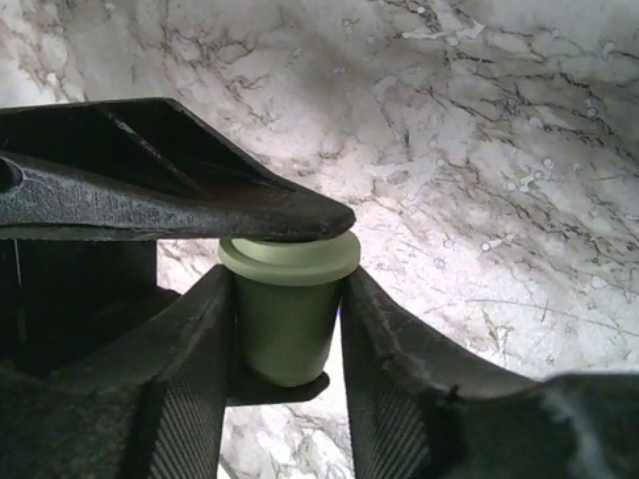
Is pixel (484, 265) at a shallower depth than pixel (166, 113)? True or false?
False
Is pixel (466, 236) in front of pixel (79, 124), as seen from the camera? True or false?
False
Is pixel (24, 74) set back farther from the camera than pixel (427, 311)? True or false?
True
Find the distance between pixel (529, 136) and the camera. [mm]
Approx. 281 mm
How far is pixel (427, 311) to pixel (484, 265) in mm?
Approx. 42 mm
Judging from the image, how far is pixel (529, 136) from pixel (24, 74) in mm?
Approx. 443 mm
